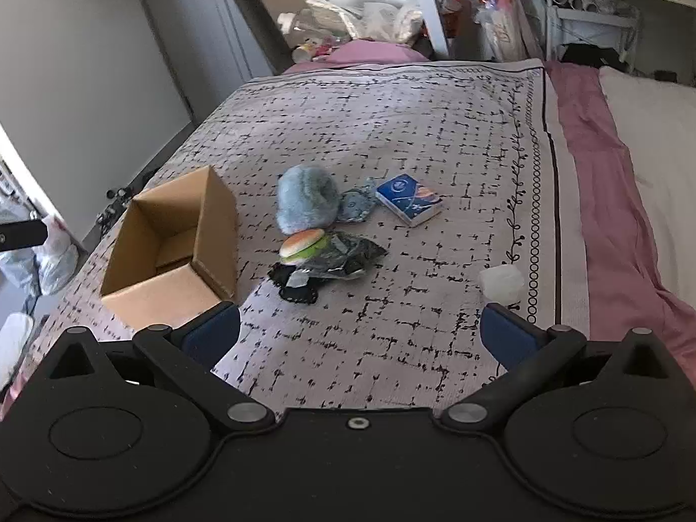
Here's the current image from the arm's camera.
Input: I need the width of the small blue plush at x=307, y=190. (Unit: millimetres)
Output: 78 mm
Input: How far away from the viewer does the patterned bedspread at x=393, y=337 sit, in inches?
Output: 14.1 in
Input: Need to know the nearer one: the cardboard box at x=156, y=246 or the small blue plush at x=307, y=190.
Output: the small blue plush
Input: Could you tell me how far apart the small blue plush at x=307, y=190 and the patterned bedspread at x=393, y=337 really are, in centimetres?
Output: 19.8 cm
